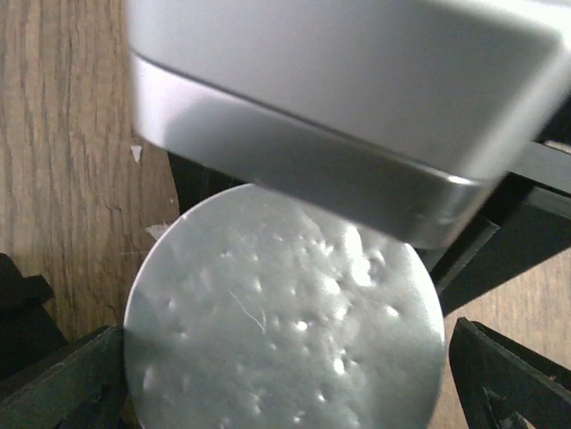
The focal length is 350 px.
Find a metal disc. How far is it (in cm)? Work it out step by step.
Position in the image: (277, 315)
Endpoints: (128, 307), (439, 307)
Size in pixels = 439 - 128 = 311 px
Physical size ≈ 8.0 cm
Depth = focal length · physical size / size in pixels = 350 · 8.0 / 311 = 9.0 cm
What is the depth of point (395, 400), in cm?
8.5
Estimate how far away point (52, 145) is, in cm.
16.2
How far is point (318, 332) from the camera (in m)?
0.088
